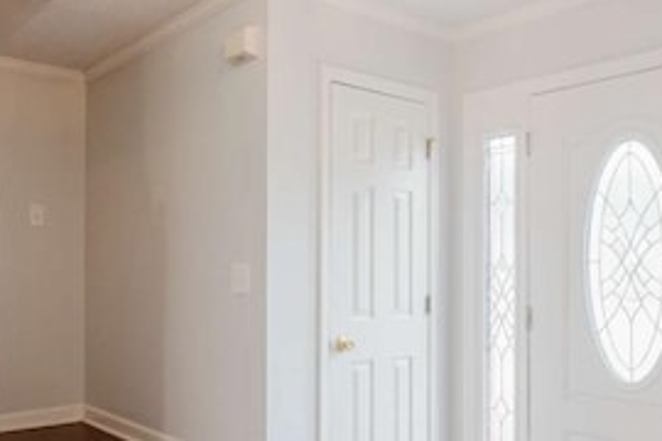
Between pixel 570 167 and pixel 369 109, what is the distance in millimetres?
915

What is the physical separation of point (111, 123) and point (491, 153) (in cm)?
217

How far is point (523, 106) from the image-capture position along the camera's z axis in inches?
125

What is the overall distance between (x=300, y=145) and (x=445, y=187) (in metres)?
0.88

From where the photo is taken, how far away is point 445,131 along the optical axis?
346 cm

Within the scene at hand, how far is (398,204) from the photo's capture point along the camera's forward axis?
10.7 feet

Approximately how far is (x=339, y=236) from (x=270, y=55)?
2.67 feet

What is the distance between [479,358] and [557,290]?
1.79 feet

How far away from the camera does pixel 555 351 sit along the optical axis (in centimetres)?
300

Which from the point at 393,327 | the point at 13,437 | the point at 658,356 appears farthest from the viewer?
the point at 13,437

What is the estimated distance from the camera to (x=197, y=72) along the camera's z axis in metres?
3.28

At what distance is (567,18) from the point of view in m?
3.07

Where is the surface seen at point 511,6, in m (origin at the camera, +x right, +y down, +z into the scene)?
(0.82, -0.96, 3.20)

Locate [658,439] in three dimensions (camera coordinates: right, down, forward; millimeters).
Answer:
(1283, 864, 2670)

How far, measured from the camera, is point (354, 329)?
10.00ft

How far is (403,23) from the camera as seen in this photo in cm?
332

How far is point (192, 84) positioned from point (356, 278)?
121 centimetres

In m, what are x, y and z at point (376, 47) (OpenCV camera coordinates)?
(0.21, -0.78, 3.22)

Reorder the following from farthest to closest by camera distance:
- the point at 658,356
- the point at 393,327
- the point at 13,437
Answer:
the point at 13,437
the point at 393,327
the point at 658,356

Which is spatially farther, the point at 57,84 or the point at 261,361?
the point at 57,84

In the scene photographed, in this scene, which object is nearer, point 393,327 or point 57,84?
point 393,327

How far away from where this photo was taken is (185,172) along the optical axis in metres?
3.32

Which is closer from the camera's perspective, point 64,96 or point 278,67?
point 278,67
